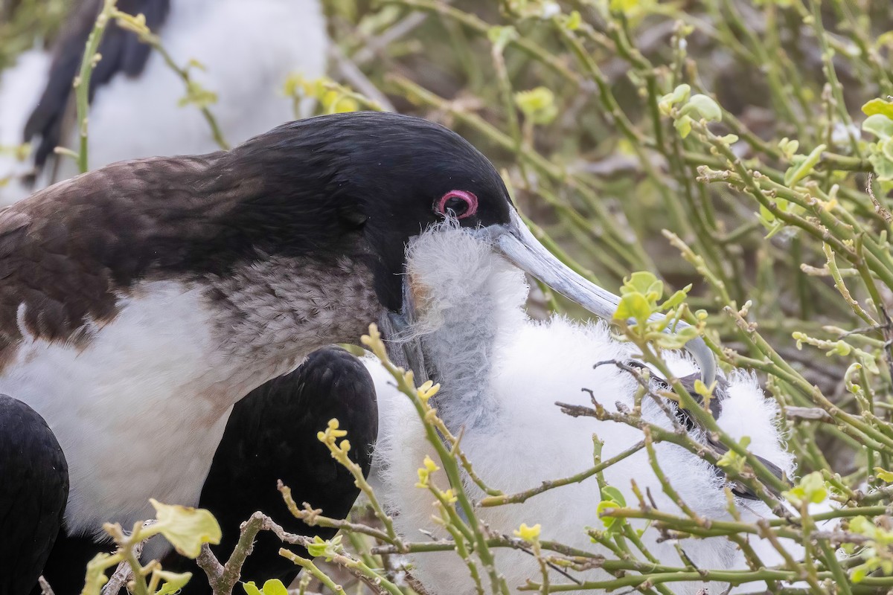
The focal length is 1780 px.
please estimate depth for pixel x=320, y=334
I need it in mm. 982 mm
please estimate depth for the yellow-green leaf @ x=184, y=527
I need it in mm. 727 mm
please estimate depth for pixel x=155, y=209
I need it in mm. 983 mm
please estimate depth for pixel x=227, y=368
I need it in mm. 974 mm
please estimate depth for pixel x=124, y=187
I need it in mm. 994 mm
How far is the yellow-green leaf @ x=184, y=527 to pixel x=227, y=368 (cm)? 25.3 cm
